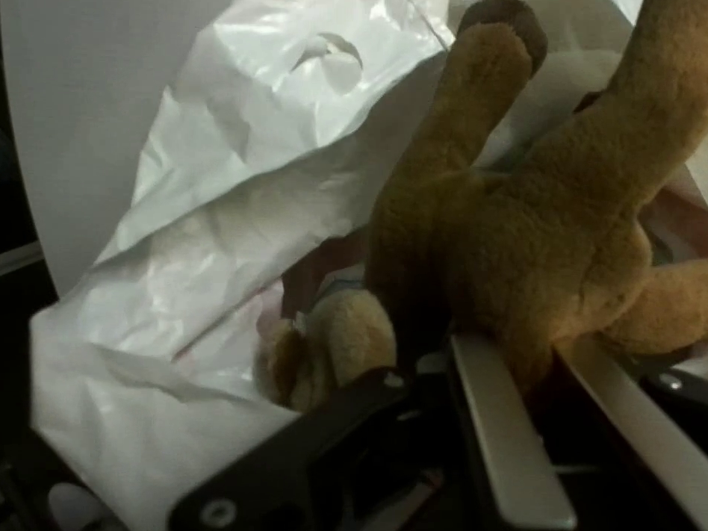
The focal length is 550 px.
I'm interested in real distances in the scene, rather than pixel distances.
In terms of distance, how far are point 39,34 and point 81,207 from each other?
0.120 m

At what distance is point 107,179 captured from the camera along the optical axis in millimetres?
404

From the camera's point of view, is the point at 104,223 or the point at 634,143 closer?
the point at 634,143

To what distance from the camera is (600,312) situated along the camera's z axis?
0.378ft

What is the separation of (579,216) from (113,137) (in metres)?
0.353

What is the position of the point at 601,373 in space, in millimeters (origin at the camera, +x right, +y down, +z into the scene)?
(52, 23, 111)

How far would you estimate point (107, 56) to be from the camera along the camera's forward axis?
359 millimetres

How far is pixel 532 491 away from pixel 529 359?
0.046m

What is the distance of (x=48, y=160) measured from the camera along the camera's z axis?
42.6 cm

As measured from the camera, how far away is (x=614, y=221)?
4.27 inches

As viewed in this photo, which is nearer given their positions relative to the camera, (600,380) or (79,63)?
(600,380)

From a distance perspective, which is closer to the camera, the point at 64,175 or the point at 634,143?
the point at 634,143

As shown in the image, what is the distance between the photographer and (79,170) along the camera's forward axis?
414 millimetres

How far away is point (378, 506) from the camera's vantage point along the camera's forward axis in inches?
4.41

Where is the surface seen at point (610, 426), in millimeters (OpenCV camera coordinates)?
(46, 29, 95)

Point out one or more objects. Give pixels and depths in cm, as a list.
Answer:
- brown plush toy [537, 234]: 11.2 cm

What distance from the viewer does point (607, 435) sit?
0.097m

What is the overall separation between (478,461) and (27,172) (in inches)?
18.08
